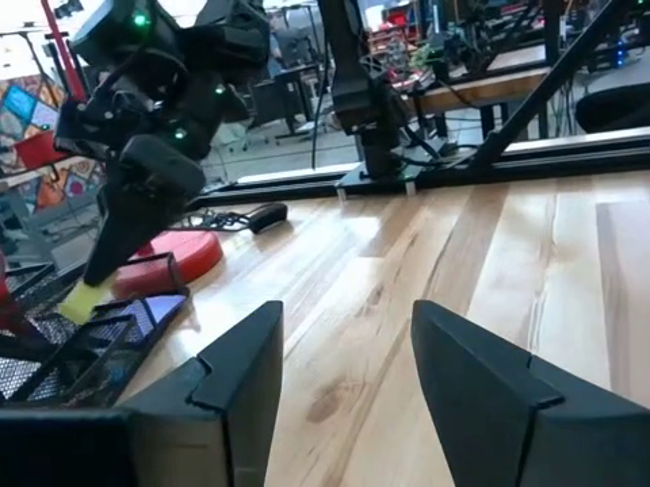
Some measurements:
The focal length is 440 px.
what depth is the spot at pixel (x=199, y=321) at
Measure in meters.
Roughly 0.42 m from the viewpoint.
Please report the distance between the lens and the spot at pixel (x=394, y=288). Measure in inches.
It's 15 in away.
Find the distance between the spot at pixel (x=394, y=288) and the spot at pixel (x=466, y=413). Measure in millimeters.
Close to 315 mm.
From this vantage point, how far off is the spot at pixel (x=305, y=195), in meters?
Roughly 0.72 m.
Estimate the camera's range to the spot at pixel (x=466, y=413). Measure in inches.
Around 3 in.
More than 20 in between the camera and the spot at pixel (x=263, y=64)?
No
